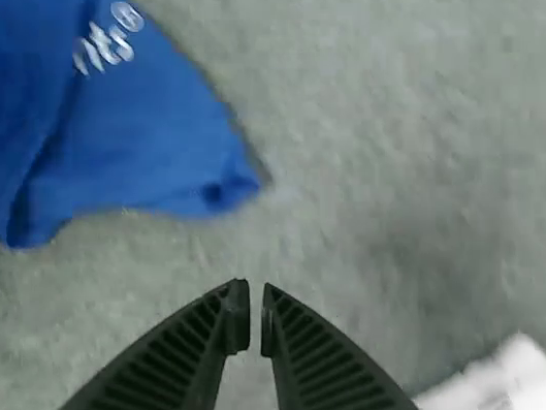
**Between the spot at pixel (242, 343) and the spot at pixel (426, 298), what's closest to the camera?
[1] the spot at pixel (242, 343)
[2] the spot at pixel (426, 298)**
1

**The spot at pixel (7, 25) or the spot at pixel (400, 248): which one is nearer the camera?
[1] the spot at pixel (7, 25)
[2] the spot at pixel (400, 248)**
1

**Compared with the spot at pixel (65, 100), is the spot at pixel (494, 271) farther from the camera?
[1] Yes
[2] No**
1

**Please report the distance between the lens and the spot at pixel (531, 3).
[1] 31.2 centimetres
[2] 14.9 centimetres**
1

